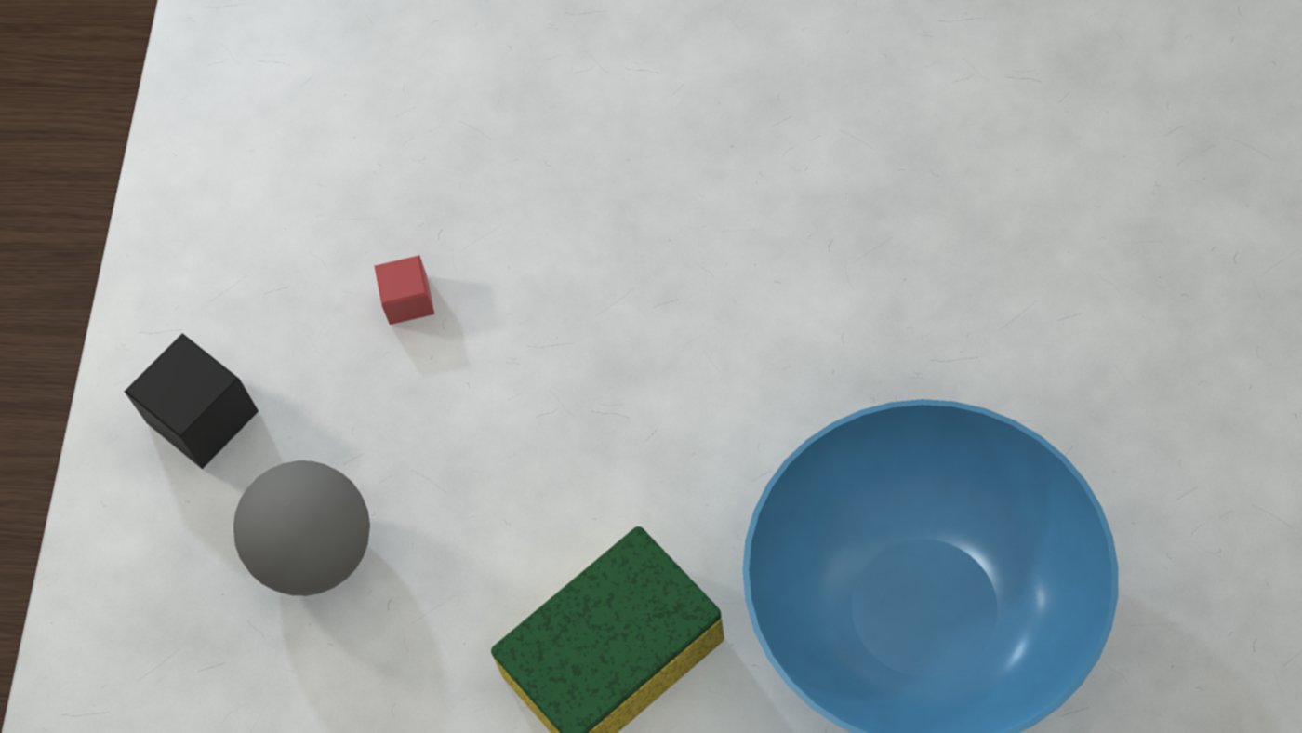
Distance of the surface at (243, 391) from the lens? Round it. Answer in a sentence.
=> It's roughly 1.08 meters from the lens.
How far from the camera would you say the ball at (301, 527) is? Round it. Answer in a sentence.
=> That's 1.00 meters.
Need depth of the block at (404, 289) from the camera. Round it. Tell me briefly.
=> Somewhere near 1.10 meters.
Find the distance between the block at (404, 289) and the surface at (822, 701). Round it. Tell me briefly.
=> About 0.31 meters.
So how far away from us is the surface at (1280, 217) in this picture? Round it. Tell me briefly.
=> About 1.11 meters from the camera.
Can you tell how far the bowl at (930, 572) is from the camera? Round it. Tell me briefly.
=> Close to 1.03 meters.
